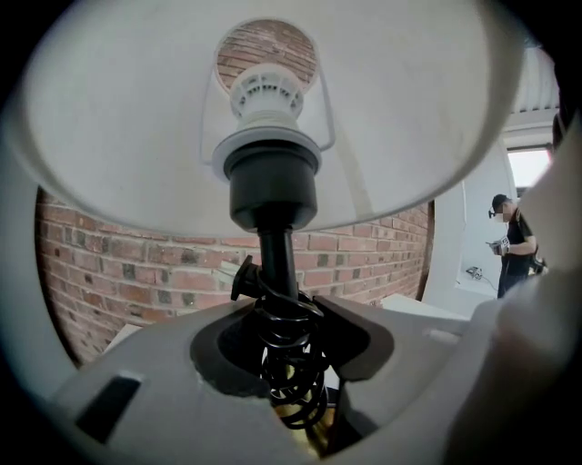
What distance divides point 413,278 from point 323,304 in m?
1.192

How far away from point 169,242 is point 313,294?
436 mm

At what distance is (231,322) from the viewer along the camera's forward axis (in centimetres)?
6.5

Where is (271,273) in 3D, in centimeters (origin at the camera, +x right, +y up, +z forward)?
(-1.4, -2.9, 9.0)

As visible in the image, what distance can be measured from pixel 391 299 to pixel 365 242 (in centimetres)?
43.7

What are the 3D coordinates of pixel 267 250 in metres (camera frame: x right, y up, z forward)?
(-0.016, -0.012, 0.088)

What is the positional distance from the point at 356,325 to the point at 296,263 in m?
0.341

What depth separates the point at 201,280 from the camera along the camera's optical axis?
0.295 m

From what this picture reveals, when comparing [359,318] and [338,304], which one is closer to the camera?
[359,318]

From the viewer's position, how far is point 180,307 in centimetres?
27.1

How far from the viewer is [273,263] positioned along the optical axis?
0.292 feet

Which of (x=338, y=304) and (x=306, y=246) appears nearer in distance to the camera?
(x=338, y=304)

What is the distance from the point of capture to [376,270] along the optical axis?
571mm

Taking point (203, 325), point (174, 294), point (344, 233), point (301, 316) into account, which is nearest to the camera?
point (203, 325)

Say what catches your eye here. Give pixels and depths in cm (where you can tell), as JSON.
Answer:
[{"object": "person", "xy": [513, 245]}, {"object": "thin stem", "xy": [275, 260], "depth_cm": 8.9}]

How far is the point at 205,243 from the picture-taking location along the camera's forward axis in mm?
296

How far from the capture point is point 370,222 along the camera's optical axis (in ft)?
1.730

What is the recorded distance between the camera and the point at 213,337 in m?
0.050
